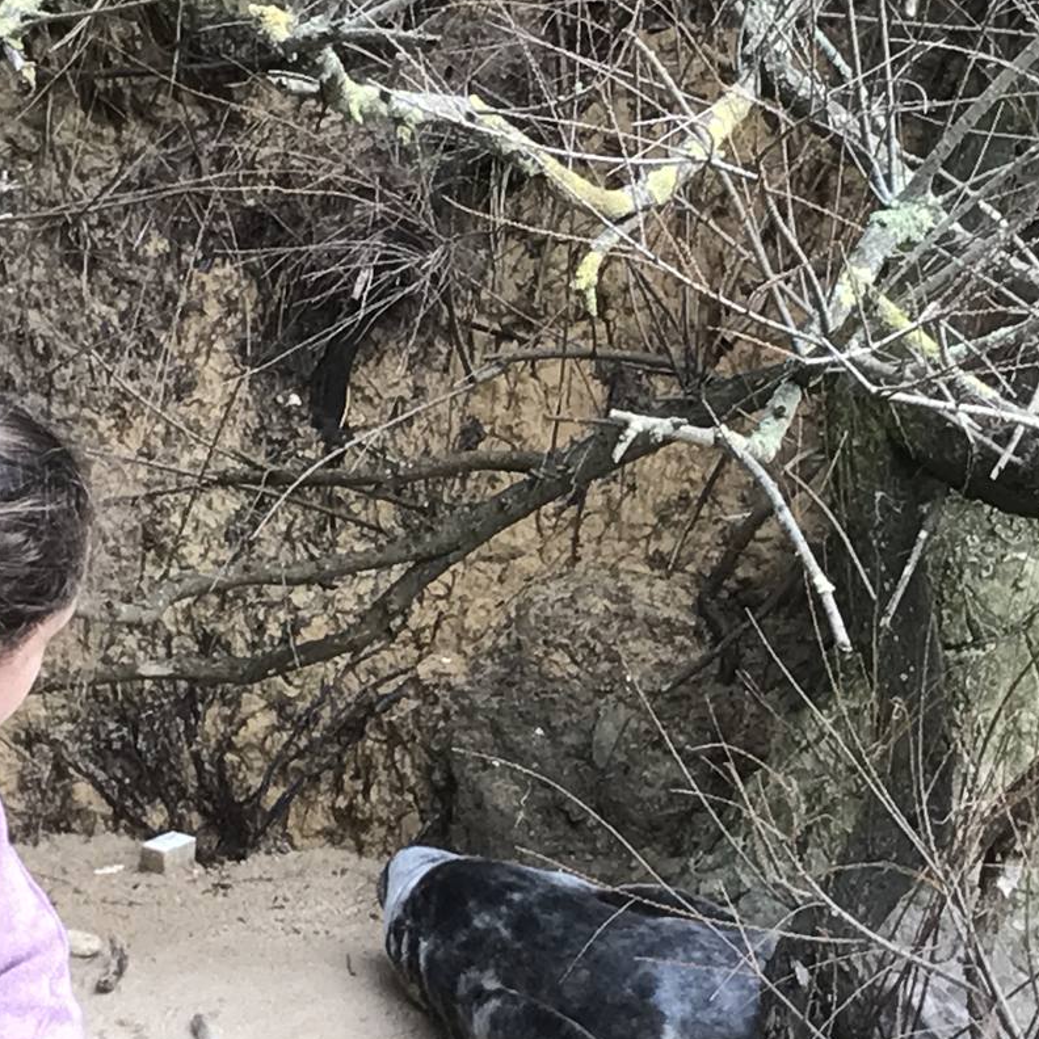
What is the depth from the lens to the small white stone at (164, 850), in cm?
485.5
